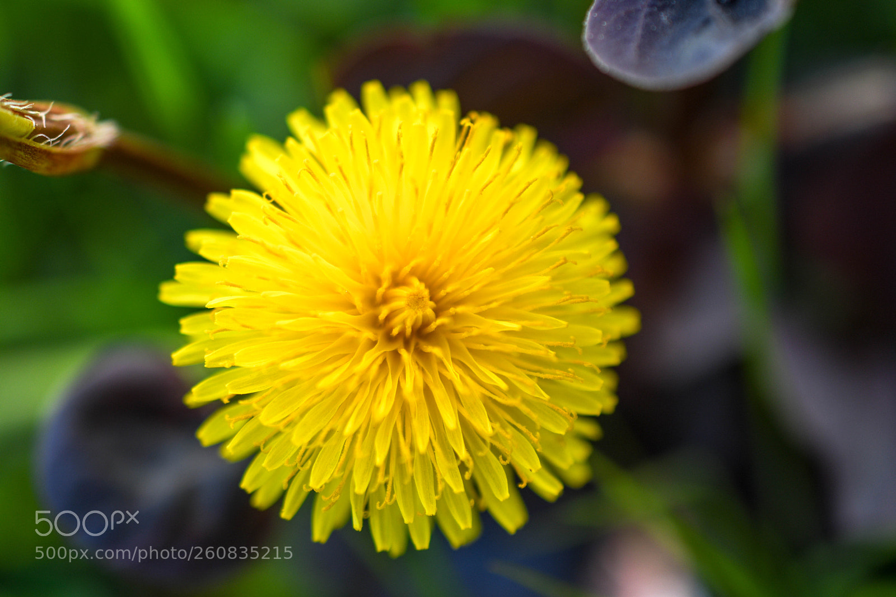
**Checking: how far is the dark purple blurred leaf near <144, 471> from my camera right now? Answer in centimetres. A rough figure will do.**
10 cm

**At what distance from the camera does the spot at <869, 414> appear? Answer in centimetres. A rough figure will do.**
11 cm

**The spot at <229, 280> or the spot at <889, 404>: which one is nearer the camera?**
The spot at <229, 280>

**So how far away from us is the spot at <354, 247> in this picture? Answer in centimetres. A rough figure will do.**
7 cm

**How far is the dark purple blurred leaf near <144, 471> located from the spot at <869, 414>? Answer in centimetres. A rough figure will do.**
8 cm

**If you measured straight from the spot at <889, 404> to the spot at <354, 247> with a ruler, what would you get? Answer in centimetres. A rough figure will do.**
6 cm

